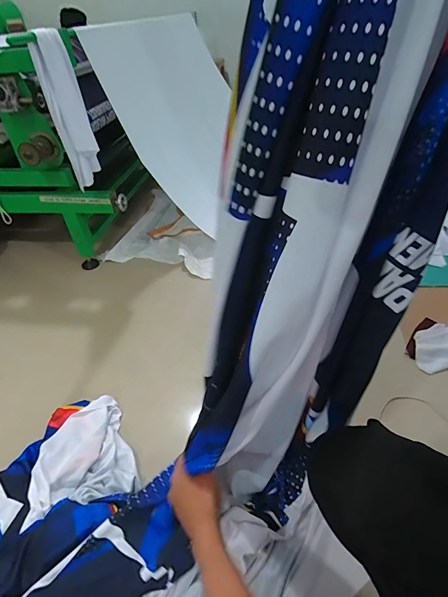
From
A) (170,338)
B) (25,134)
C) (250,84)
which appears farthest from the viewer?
(170,338)

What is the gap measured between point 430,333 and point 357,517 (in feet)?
2.809

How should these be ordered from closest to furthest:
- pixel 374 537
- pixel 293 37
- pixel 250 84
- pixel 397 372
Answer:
pixel 293 37 → pixel 250 84 → pixel 374 537 → pixel 397 372

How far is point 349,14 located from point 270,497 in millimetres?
777

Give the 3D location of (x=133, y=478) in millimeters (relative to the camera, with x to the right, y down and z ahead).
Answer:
(-212, 422, 823)

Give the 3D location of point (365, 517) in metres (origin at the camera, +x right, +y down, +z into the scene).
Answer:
(0.169, 0.262, 0.419)

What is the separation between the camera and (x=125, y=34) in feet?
3.298

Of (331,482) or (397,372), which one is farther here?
(397,372)

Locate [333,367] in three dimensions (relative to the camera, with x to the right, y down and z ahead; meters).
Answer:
(0.179, 0.113, 0.575)

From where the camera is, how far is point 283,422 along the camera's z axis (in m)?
0.597

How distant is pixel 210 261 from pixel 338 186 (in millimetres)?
1127

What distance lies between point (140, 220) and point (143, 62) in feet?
2.813

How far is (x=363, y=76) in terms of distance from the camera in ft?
0.799

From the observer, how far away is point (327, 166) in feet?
0.911

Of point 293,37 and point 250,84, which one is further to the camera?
point 250,84

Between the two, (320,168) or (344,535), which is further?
(344,535)

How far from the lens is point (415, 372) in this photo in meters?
1.022

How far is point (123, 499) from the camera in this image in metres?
0.763

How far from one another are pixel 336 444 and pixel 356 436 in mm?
29

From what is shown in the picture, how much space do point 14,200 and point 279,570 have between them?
1.448 meters

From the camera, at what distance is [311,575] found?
68.7 cm

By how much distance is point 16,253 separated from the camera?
1.615 meters

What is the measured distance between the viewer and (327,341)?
573 millimetres
